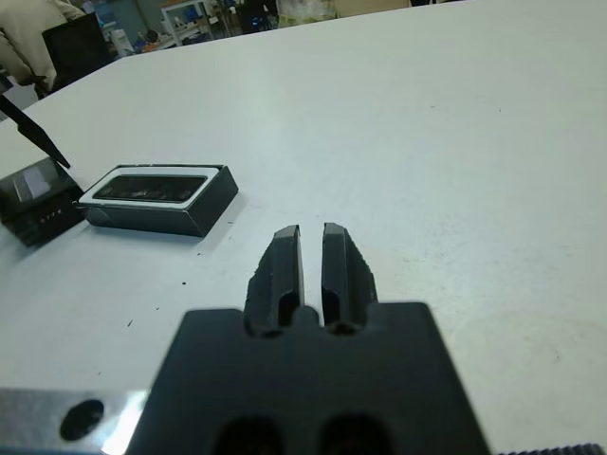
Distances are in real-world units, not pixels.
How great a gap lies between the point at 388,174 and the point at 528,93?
5.74 inches

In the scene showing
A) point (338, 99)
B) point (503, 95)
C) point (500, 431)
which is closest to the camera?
point (500, 431)

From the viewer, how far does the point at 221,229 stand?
17.9 cm

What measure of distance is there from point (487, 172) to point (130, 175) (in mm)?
244

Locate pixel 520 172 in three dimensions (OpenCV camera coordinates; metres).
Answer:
(0.119, -0.041, 0.161)

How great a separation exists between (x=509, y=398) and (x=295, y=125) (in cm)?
24.8

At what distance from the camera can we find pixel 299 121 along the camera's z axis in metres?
0.265

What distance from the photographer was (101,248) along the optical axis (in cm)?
19.0

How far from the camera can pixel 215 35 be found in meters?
3.508

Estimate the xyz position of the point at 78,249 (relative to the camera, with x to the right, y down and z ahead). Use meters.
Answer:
(-0.164, 0.005, 0.195)

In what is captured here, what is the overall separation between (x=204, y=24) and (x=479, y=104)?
4.518 m

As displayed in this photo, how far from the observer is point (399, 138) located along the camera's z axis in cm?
21.0

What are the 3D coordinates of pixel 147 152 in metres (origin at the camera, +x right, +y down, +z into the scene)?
(-0.170, -0.093, 0.288)

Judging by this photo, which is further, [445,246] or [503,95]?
[503,95]

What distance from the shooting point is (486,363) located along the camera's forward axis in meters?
0.099

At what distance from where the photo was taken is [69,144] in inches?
14.10

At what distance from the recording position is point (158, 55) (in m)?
0.660

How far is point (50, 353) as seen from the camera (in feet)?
0.452

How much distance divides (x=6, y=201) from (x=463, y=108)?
1.208 feet

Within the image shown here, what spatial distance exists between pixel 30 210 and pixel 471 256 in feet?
0.945

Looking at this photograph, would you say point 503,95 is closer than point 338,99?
Yes

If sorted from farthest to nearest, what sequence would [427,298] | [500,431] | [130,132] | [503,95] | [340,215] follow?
1. [130,132]
2. [503,95]
3. [340,215]
4. [427,298]
5. [500,431]

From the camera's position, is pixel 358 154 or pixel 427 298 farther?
pixel 358 154
